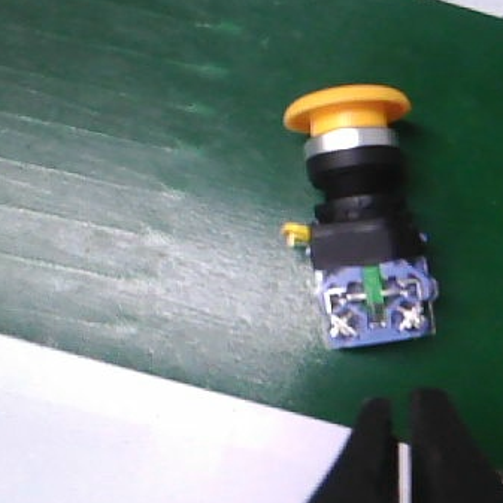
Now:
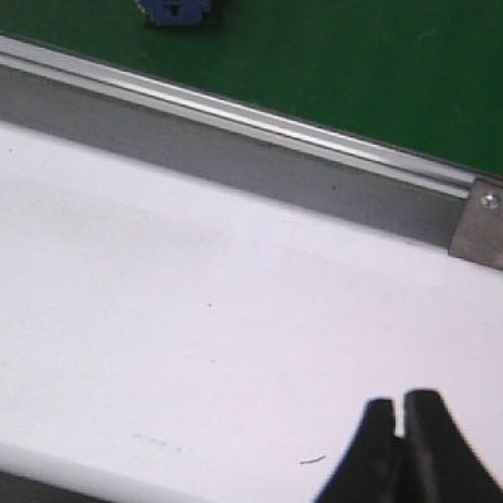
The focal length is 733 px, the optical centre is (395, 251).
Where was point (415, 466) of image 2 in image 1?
on the gripper
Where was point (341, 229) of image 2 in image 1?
[291, 419]
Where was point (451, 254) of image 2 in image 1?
hidden
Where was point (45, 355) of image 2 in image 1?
out of view
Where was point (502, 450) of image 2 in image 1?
out of view
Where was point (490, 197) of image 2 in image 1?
hidden
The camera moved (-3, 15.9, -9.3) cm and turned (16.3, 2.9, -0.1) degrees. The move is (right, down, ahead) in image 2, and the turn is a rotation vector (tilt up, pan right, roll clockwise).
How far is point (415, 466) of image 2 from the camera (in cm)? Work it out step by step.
Match in image 1: it moves with the camera, so can't triangulate
Estimated depth ≈ 8.9 cm
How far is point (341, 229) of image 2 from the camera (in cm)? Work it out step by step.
Match in image 1: (291, 419)
Lens distortion: small
Corrected for the turn = (291, 419) rotated by (-16.3, -2.9, 0.1) degrees = (238, 663)
Parallax in y = 663 − 229 = 434 px
Pixels from centre = 663 − 251 = 412 px
Depth = (focal length × move down − pixels from centre × move ahead) / parallax = (733 × 15.9 − 412 × (-9.3)) / 434 = (11654.7 − (-3831.6)) / 434 = 15486.3 / 434 = 35.7 cm
